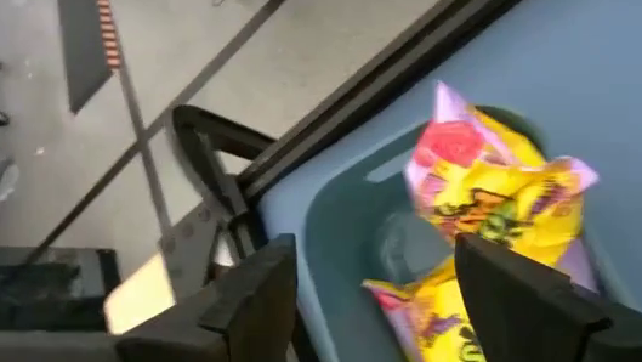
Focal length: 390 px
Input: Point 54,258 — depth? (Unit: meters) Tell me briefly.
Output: The camera is separated from point 54,258 by 1.705 m.
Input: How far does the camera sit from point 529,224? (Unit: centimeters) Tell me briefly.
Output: From the lens, point 529,224 is about 13.0 cm away.
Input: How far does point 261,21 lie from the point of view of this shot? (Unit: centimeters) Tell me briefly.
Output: Relative to the camera, point 261,21 sits at a depth of 155.1 cm.
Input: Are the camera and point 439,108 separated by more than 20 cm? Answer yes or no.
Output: no
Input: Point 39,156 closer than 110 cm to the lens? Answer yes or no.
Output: no
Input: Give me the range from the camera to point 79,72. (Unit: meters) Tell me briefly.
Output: The depth of point 79,72 is 2.352 m.
